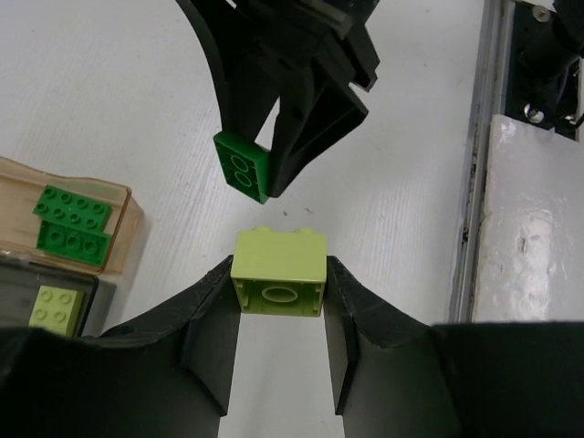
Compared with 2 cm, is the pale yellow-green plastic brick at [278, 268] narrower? no
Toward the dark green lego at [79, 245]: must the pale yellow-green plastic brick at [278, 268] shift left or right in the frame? left
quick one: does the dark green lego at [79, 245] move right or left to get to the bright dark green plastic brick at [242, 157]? right
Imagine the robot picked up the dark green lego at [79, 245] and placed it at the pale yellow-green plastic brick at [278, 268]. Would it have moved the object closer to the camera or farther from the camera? closer
